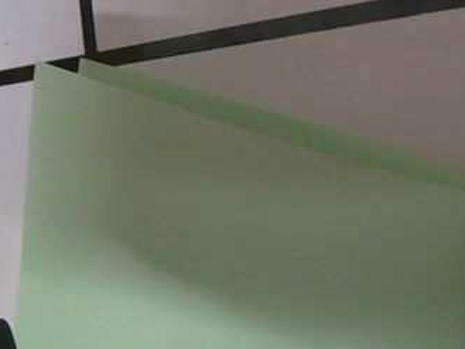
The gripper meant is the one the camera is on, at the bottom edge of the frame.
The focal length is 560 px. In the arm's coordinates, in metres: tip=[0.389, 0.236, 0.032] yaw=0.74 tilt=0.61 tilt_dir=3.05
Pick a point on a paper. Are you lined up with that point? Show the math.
Paper: at (250, 280)
Where the gripper would land if lowered straight down: (320, 312)
Offset right in the picture ≈ -0.016 m
Offset up in the picture ≈ 0.005 m
Picture right, in the arm's axes = (cos(yaw), sin(yaw)) = (cos(0.74), sin(0.74)) = (0.738, 0.674)
Picture up, in the arm's axes = (-sin(yaw), cos(yaw)) = (-0.674, 0.738)
Move = offset right × picture right + offset up × picture up = -0.016 × (0.738, 0.674) + 0.005 × (-0.674, 0.738) = (-0.015, -0.007) m
Target = tip + move = (0.389, 0.236) + (-0.015, -0.007) = (0.374, 0.229) m
Distance to move = √((-0.015)² + (-0.007)²) = 0.017 m
Lined up (within 0.02 m)? 0.017 < 0.02, so yes
